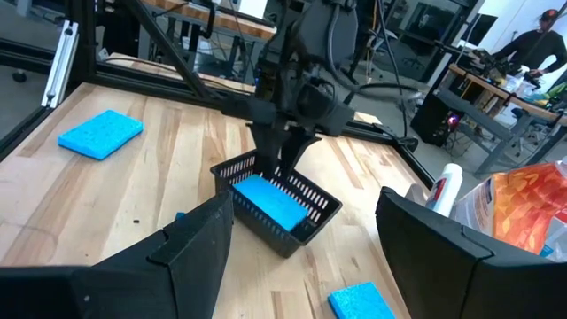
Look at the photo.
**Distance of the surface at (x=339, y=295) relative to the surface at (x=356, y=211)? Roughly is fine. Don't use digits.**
Eighteen centimetres

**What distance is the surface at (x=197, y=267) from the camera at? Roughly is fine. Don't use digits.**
Seven centimetres

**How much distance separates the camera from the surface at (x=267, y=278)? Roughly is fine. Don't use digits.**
Thirty-three centimetres

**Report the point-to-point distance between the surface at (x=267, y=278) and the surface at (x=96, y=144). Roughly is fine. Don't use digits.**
Twenty-nine centimetres

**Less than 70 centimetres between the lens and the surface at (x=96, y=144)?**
Yes

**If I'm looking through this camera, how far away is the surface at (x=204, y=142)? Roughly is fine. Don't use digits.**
Fifty-one centimetres

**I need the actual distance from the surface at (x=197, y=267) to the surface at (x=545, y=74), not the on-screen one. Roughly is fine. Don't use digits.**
Four hundred three centimetres

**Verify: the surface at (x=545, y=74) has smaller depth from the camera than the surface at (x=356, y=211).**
No

